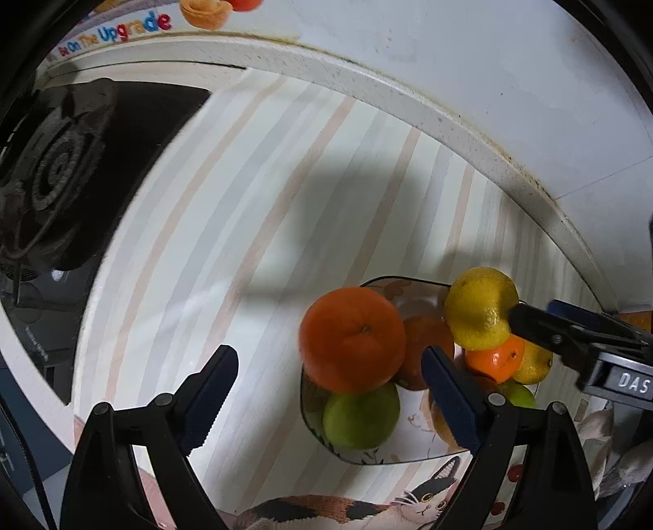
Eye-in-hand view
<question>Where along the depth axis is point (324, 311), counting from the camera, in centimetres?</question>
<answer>13 centimetres.</answer>
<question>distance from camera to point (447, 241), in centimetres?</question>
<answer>23 centimetres.</answer>
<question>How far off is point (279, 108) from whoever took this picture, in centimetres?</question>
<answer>21 centimetres.</answer>
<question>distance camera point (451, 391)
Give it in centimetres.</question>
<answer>8 centimetres.</answer>
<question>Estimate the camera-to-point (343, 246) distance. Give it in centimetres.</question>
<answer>21 centimetres.</answer>
